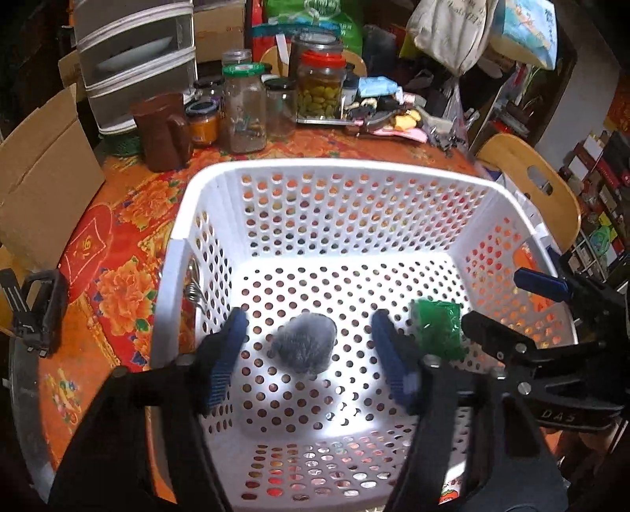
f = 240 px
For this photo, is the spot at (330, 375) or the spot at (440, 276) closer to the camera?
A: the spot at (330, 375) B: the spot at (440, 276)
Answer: A
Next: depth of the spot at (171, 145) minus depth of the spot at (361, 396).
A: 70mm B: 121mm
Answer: B
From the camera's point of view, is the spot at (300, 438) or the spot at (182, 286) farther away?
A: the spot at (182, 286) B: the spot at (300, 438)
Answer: B
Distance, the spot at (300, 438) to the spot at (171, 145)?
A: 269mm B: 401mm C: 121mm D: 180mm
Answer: B
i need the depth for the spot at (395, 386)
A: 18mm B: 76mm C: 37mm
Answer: B
